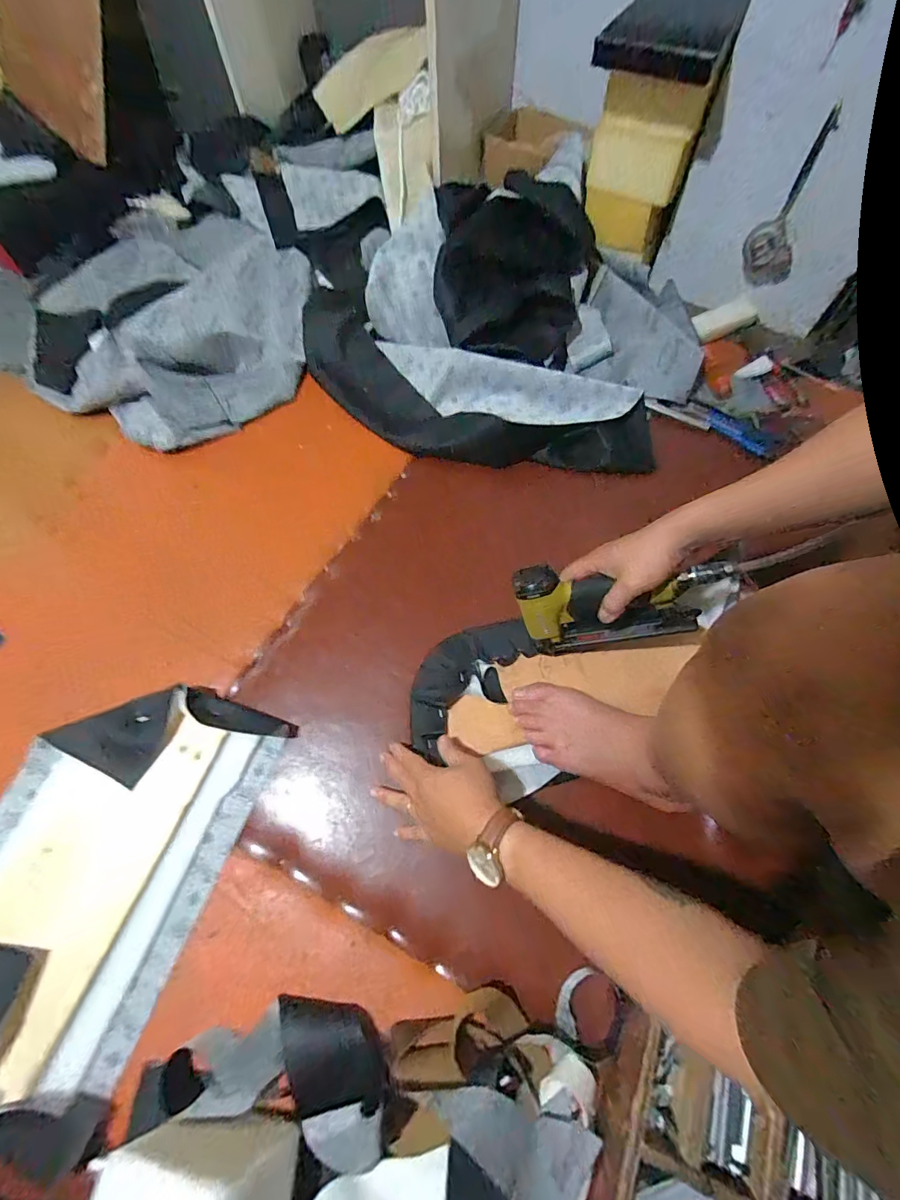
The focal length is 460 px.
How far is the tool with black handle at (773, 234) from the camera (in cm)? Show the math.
Edges: (838, 101), (779, 283)
Physical span ≈ 31.0 cm
Apparent span = √((838 − 779)² + (283 − 101)²) = 191 px
Distance = focal length × physical span / apparent span = 460 × 31.0 / 191 = 74.7 cm
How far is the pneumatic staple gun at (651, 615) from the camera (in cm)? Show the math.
Edges: (512, 578), (738, 575)
Physical span ≈ 27.3 cm
Apparent span = √((738 − 512)² + (578 − 575)²) = 226 px
Distance = focal length × physical span / apparent span = 460 × 27.3 / 226 = 55.6 cm
